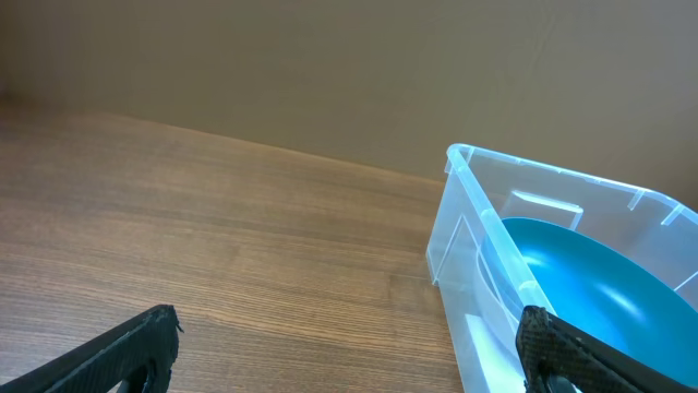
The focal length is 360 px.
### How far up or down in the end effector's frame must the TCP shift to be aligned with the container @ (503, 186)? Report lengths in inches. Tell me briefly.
It's 3.8 in down.

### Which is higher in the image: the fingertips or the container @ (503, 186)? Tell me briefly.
In the image, the container @ (503, 186) appears higher than the fingertips.

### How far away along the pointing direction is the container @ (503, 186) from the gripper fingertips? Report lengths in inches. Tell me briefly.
Close to 12.0 in.

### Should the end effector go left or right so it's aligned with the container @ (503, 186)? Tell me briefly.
From what I can see, right.

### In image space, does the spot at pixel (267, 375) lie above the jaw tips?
No.

